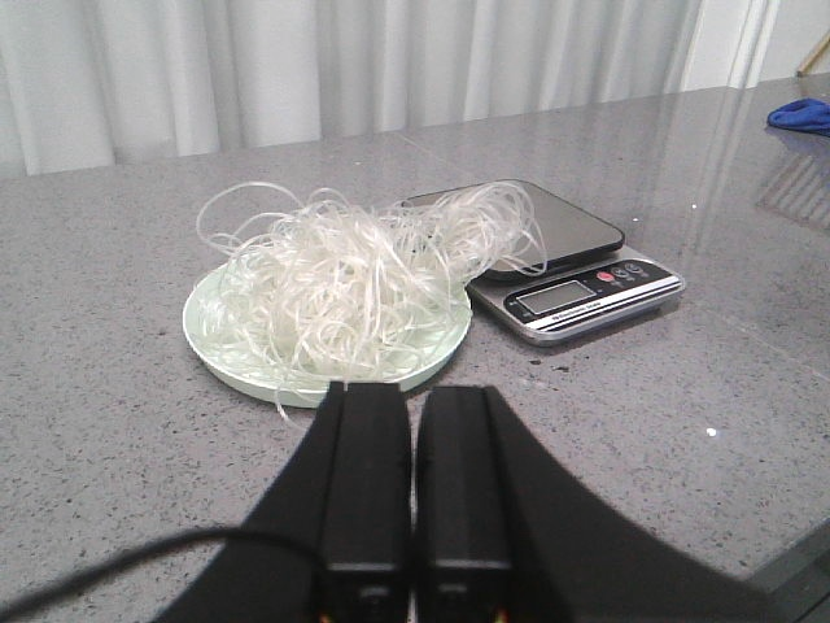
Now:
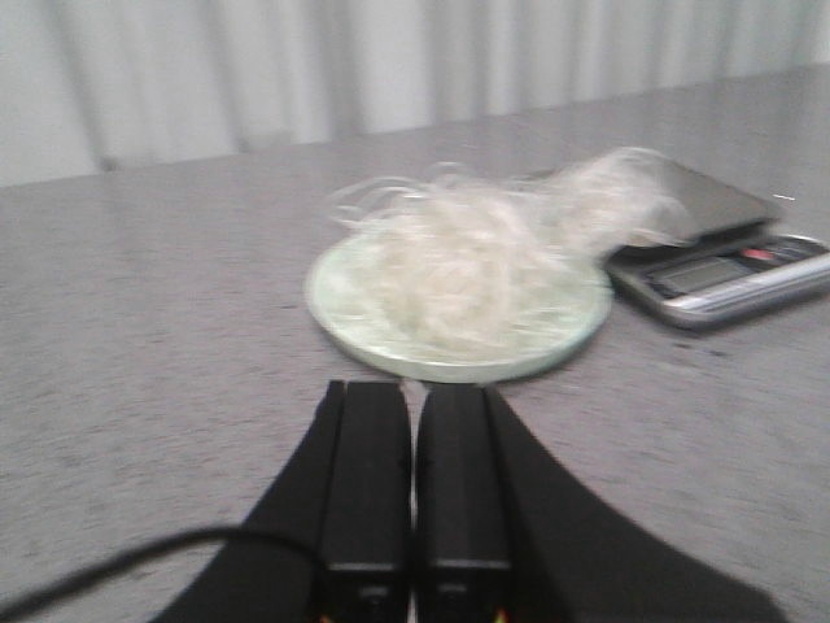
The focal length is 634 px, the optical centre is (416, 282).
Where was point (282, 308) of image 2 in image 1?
[153, 334]
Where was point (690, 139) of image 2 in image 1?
[562, 162]
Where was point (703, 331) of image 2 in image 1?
[553, 348]
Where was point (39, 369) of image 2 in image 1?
out of view
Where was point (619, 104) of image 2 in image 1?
[500, 125]
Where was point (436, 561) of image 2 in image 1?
on the gripper
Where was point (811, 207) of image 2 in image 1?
[660, 229]
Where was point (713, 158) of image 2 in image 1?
[580, 181]
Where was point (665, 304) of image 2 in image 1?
[523, 326]
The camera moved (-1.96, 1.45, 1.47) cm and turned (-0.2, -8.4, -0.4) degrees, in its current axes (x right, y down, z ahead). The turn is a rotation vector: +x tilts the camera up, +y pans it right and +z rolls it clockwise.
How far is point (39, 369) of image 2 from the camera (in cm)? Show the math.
In image 1: out of view, so can't triangulate
Depth by eye ≈ 37.1 cm
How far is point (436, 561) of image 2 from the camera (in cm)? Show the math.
In image 1: it moves with the camera, so can't triangulate
Depth by eye ≈ 7.6 cm
